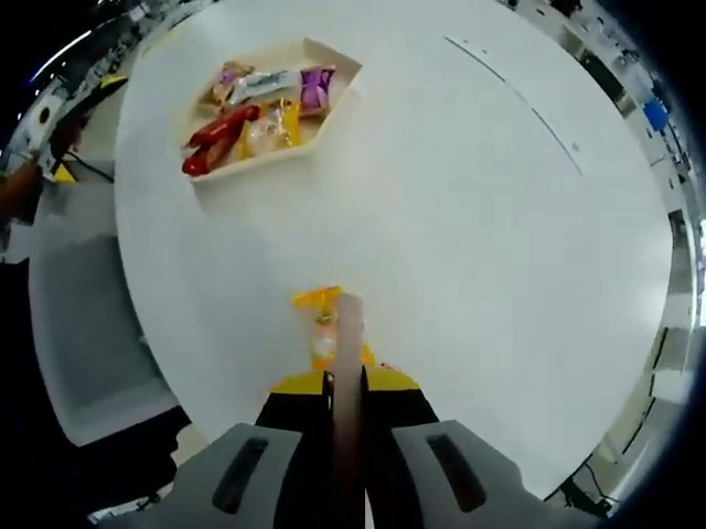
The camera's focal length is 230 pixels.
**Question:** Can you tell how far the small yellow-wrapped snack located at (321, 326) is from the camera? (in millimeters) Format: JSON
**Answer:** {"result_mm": 176}

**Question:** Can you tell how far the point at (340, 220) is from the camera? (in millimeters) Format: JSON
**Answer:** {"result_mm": 188}

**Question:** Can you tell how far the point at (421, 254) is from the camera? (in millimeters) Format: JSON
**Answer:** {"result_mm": 182}

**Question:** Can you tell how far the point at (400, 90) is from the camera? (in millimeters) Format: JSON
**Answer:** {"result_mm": 201}

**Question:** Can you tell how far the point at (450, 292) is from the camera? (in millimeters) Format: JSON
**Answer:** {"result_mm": 177}

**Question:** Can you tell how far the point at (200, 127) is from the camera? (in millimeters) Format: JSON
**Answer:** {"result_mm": 202}

